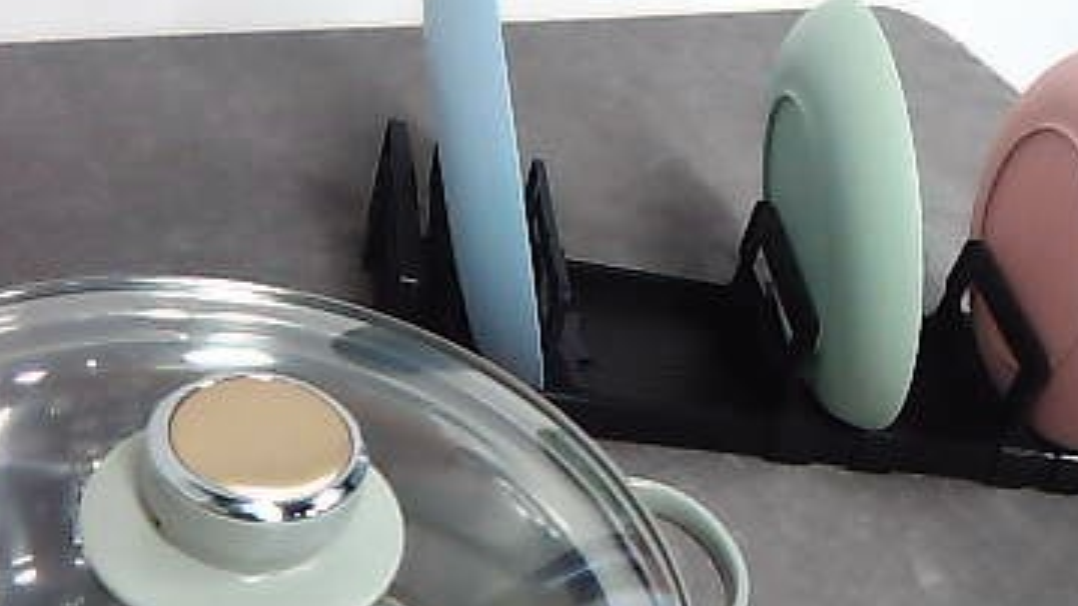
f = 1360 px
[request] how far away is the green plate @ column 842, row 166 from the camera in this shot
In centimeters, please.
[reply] 57.3 cm
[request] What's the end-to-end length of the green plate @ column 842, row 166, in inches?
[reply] 7.6 in
